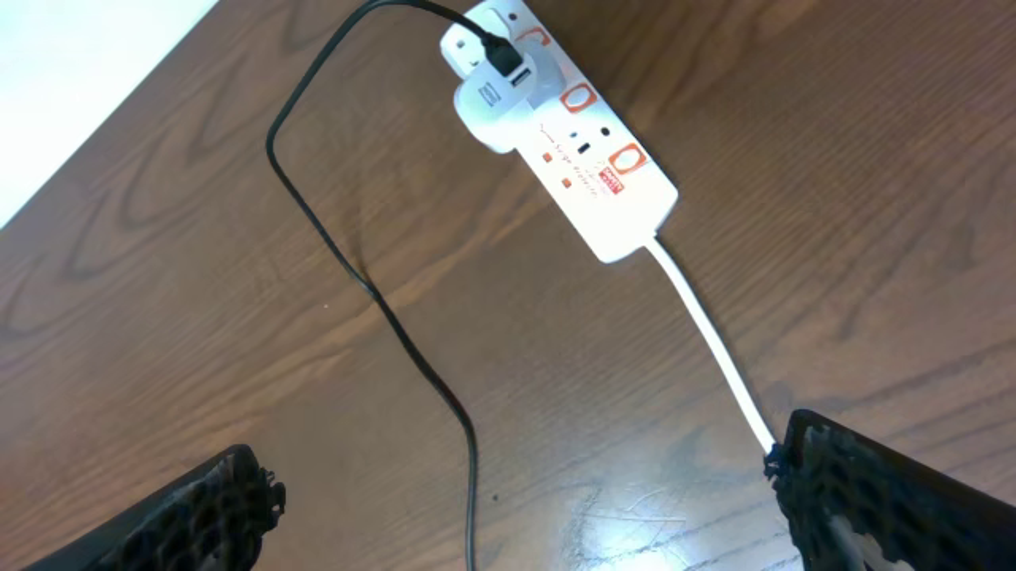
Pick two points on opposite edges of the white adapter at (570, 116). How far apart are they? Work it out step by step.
True span ≈ 6.5 cm
Endpoints: (523, 156), (598, 93)
Span in pixels = √((598 − 523)² + (156 − 93)²) = 98 px
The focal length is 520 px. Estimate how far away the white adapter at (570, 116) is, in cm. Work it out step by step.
Depth = focal length × true span ÷ span in pixels = 520 × 6.5 ÷ 98 = 34.5 cm
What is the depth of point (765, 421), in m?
0.317
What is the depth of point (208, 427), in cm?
45.1
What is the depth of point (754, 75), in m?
0.331
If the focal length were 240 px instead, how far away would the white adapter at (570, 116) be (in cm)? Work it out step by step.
Depth = focal length × true span ÷ span in pixels = 240 × 6.5 ÷ 98 = 15.9 cm
